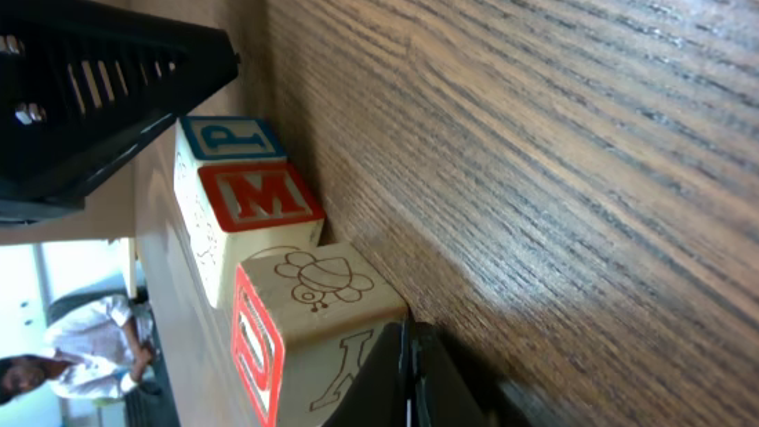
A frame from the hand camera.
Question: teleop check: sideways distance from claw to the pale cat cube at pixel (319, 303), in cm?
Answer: Left by 2.0 cm

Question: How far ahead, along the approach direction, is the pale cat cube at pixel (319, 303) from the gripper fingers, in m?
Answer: Approx. 0.006 m

